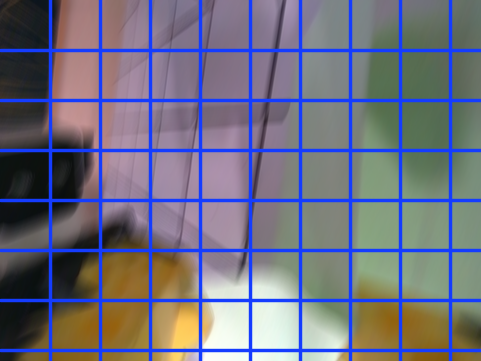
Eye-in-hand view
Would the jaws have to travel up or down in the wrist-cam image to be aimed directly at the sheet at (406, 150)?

up

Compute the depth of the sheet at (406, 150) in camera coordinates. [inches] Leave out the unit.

4.2

